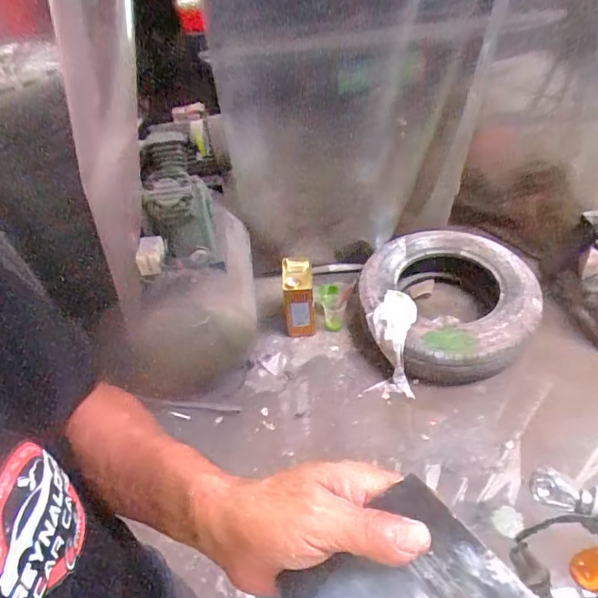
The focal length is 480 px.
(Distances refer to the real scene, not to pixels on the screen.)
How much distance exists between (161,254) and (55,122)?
0.55 meters

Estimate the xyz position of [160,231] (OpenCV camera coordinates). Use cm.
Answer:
(-36.7, -17.8, 126.1)

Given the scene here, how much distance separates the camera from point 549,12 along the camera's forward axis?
6.236ft

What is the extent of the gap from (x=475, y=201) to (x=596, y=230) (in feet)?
1.62

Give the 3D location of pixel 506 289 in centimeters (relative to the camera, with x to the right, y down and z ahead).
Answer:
(69.8, -3.2, 160.1)

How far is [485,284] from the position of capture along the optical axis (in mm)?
1792

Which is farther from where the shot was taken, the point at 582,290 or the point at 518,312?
the point at 582,290

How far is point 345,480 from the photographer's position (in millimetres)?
276

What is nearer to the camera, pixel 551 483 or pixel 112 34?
pixel 551 483

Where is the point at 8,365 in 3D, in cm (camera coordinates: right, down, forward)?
(-49.5, 11.3, 81.2)

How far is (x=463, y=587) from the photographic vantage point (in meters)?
0.24

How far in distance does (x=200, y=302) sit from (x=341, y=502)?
104.7cm

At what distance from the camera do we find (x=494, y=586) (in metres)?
0.24

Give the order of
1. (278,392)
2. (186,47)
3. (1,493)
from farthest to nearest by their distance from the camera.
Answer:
(278,392) → (186,47) → (1,493)

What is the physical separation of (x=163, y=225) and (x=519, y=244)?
1.62 metres

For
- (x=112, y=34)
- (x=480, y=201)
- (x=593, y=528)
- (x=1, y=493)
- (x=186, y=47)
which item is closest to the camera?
(x=1, y=493)

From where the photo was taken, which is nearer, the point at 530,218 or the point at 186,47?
the point at 186,47

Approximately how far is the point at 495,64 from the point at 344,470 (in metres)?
2.16

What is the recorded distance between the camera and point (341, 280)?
1911 mm

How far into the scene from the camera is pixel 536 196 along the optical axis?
2020 mm

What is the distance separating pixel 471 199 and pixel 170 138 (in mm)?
1332

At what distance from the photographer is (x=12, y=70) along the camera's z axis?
1.39 meters

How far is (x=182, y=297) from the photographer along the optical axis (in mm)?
1259
